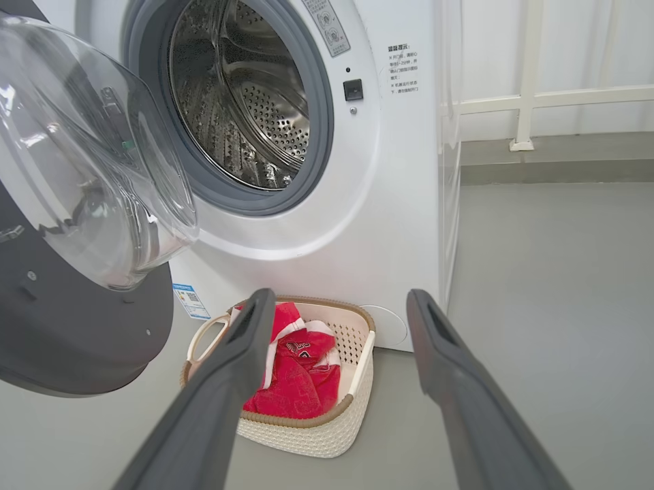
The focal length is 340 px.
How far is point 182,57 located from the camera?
22.09 inches

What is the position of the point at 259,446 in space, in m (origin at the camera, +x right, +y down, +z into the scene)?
(-0.108, 0.324, 0.536)

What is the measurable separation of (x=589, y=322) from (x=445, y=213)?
1.265ft

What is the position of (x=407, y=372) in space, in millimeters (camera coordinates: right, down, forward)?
(143, 228, 599)

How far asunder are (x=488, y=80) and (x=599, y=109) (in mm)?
396

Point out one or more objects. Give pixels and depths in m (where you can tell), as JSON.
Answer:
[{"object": "white washing machine", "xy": [398, 205], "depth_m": 0.447}, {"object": "steel drum", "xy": [242, 102]}, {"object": "white railing", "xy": [575, 96], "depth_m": 1.031}, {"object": "cream basket", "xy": [317, 429], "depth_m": 0.415}]

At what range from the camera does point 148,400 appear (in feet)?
2.214

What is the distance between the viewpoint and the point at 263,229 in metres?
0.588

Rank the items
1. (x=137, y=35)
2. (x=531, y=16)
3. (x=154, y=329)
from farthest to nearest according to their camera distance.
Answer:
(x=531, y=16), (x=137, y=35), (x=154, y=329)

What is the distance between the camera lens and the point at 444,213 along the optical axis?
466 mm

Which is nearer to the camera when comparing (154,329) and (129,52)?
(154,329)

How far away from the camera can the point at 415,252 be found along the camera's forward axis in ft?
1.576

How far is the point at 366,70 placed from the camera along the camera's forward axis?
381 millimetres

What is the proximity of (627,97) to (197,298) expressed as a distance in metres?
1.375

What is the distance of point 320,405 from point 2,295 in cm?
43.1

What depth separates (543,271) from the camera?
2.447ft

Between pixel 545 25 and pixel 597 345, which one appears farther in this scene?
pixel 545 25

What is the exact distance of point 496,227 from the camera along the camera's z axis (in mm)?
920
